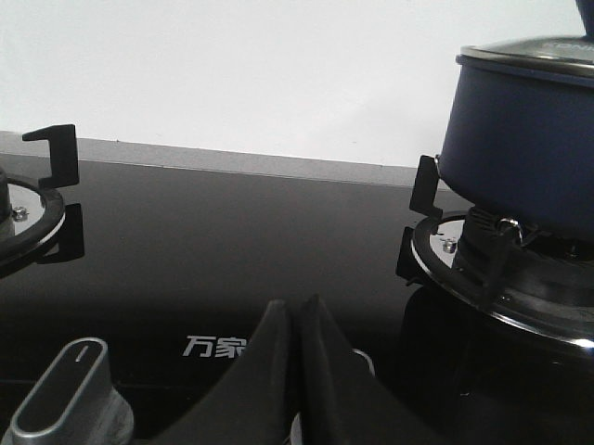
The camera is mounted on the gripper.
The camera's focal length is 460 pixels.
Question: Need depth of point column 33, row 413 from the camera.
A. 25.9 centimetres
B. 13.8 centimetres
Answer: B. 13.8 centimetres

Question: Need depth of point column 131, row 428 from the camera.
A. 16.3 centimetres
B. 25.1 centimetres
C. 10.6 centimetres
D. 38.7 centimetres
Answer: A. 16.3 centimetres

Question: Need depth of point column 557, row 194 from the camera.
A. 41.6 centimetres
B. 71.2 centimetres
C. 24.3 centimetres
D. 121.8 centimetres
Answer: C. 24.3 centimetres

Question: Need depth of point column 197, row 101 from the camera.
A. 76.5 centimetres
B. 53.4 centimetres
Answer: B. 53.4 centimetres

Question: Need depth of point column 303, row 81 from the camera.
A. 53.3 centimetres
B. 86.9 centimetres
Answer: A. 53.3 centimetres

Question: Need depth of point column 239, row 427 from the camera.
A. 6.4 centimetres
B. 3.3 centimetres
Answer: A. 6.4 centimetres

